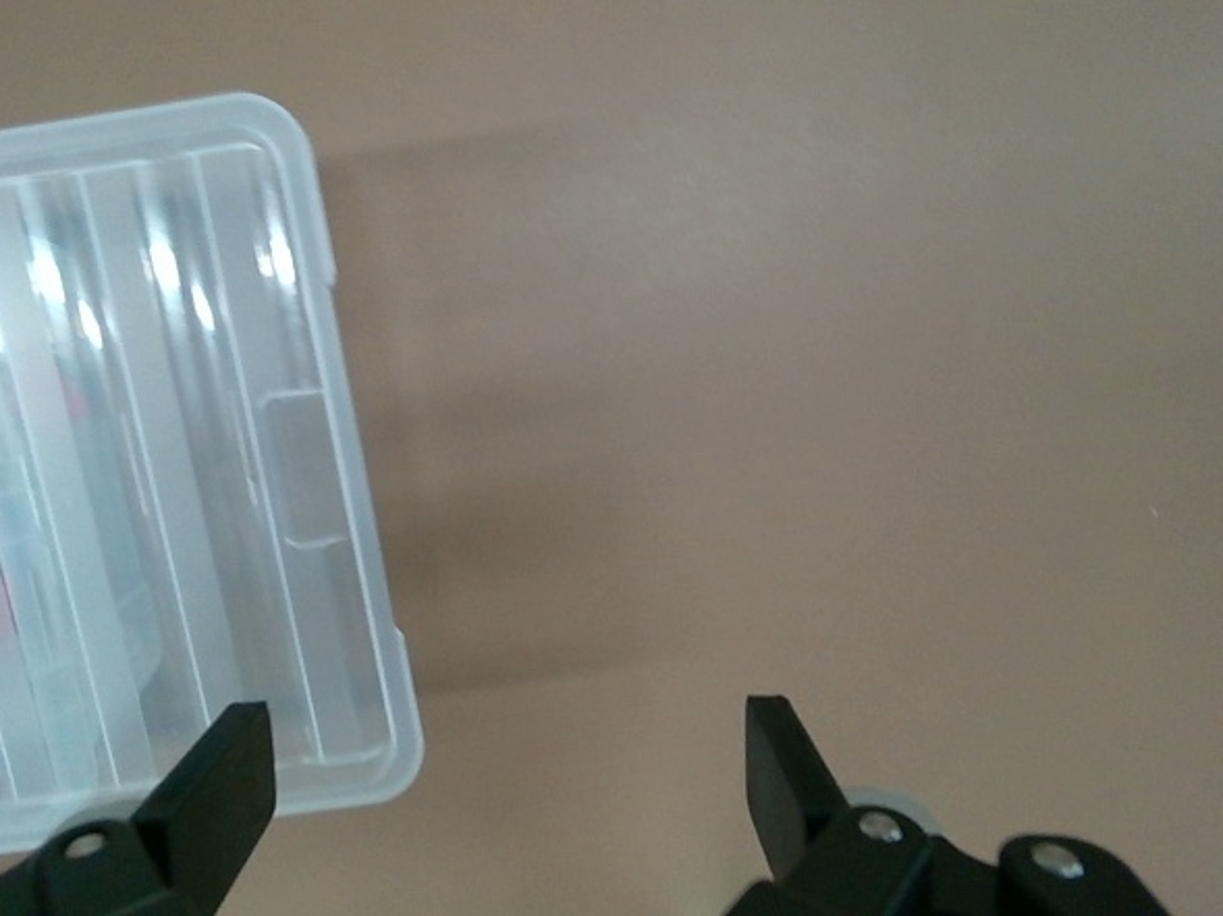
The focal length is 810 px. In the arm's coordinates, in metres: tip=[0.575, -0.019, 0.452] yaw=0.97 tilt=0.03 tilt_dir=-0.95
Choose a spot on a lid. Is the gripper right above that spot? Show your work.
Lid: pixel (136, 543)
Spot straight below the gripper: (549, 414)
Error right in the image ≈ -0.251 m
Error up in the image ≈ -0.058 m
Image right, in the arm's axes = (cos(yaw), sin(yaw)) = (cos(0.97), sin(0.97)) = (0.565, 0.825)
Image up, in the arm's axes = (-sin(yaw), cos(yaw)) = (-0.825, 0.565)
Move = error right × image right + error up × image up = -0.251 × (0.565, 0.825) + (-0.058) × (-0.825, 0.565) = (-0.094, -0.240) m
Target = tip + move = (0.575, -0.019) + (-0.094, -0.240) = (0.481, -0.259) m
Distance to move = √((-0.094)² + (-0.240)²) = 0.258 m
Lined up (within 0.02 m)? 0.258 ≥ 0.02, so no
